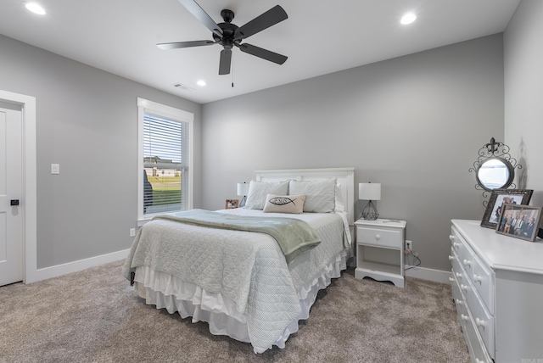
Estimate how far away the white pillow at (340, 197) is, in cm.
296.4
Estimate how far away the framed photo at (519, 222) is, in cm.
143.0
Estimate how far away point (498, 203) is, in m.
1.721
